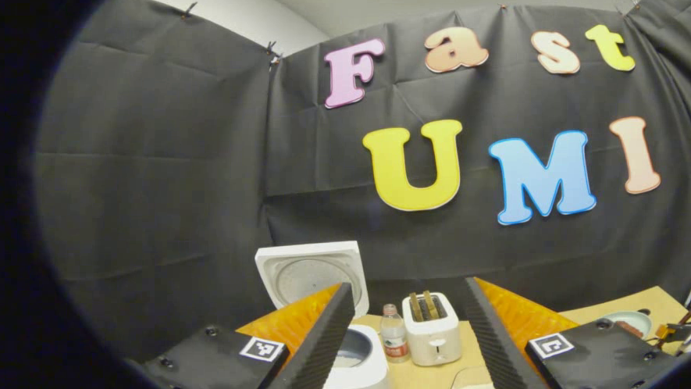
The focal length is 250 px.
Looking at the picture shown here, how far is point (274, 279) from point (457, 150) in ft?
2.308

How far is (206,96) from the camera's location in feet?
2.931

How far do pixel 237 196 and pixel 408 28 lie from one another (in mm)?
1120

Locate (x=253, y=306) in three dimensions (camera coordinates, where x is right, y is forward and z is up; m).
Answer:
(-0.430, 0.941, -0.548)

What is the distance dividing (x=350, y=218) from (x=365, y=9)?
101.70 inches

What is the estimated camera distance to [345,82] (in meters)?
0.984

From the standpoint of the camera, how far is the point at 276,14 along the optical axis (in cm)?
184.0

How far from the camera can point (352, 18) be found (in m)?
2.178

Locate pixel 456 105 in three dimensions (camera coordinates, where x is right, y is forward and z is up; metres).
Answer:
(0.372, 0.745, 0.349)

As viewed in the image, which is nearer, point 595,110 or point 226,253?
point 595,110

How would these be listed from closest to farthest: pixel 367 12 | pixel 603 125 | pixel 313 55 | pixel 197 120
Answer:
pixel 603 125
pixel 197 120
pixel 313 55
pixel 367 12

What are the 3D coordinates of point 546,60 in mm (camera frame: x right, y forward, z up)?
(691, 550, 552)

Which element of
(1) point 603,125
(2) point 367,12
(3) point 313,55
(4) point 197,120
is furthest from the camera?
(2) point 367,12

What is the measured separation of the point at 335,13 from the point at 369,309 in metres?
3.062

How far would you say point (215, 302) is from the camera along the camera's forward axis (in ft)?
2.646

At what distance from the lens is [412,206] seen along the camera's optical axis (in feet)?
2.696

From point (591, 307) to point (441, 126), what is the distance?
94.1 cm

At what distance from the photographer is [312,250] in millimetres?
557

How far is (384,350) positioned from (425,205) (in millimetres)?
550

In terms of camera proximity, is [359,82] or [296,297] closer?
[296,297]

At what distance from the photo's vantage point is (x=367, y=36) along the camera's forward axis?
95.9 centimetres

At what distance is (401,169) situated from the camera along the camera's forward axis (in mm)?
836

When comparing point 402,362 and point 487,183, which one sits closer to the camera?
point 402,362
